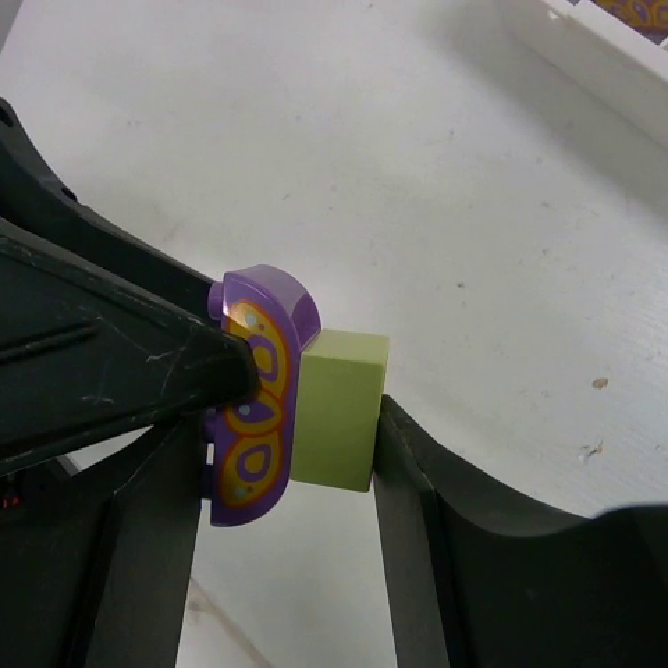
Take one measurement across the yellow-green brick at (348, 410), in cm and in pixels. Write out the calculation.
Physical span ≈ 1.8 cm
Edges: (296, 403), (378, 414)
Span in pixels = sqrt((378 - 296)^2 + (414 - 403)^2) = 83 px
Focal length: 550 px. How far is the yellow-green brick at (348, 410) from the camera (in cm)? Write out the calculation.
Distance from the camera = focal length * physical span / span in pixels = 550 * 1.8 / 83 = 11.9 cm
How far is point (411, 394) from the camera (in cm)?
25.3
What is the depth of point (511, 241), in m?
0.239
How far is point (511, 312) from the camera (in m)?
0.235
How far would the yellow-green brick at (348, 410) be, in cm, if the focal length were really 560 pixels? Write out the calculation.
Distance from the camera = focal length * physical span / span in pixels = 560 * 1.8 / 83 = 12.1 cm
